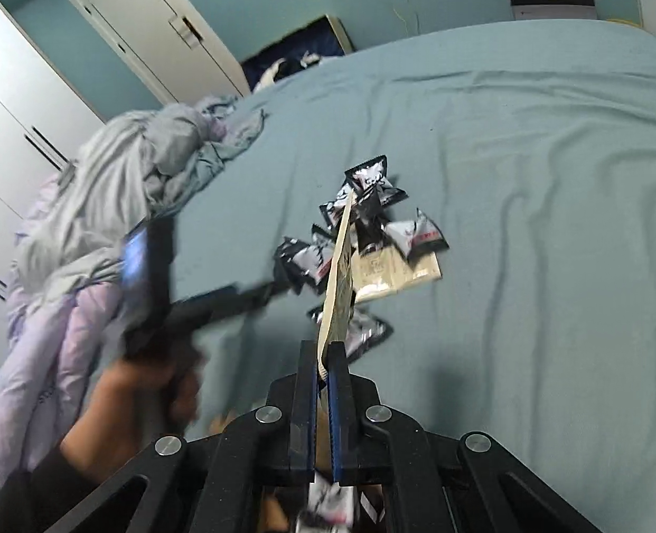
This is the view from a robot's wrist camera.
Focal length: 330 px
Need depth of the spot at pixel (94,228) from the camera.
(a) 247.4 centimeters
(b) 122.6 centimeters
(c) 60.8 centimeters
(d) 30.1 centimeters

c

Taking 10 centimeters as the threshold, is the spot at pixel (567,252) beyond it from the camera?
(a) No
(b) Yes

b

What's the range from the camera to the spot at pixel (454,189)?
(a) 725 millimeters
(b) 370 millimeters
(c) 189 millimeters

b

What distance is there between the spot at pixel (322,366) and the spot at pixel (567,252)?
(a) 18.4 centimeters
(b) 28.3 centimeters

b

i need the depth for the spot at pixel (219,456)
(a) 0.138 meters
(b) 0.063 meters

b

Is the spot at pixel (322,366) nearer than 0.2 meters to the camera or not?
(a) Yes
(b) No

a

